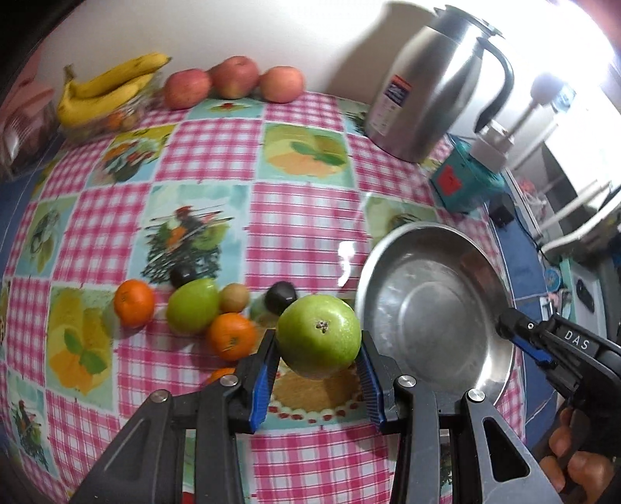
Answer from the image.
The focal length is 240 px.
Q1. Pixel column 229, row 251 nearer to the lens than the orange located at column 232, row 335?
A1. No.

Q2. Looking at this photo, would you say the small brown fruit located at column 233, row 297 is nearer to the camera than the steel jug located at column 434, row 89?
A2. Yes.

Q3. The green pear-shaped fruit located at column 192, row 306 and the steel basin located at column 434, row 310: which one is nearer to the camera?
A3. That would be the green pear-shaped fruit.

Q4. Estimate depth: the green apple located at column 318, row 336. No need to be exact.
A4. Somewhere near 4 inches.

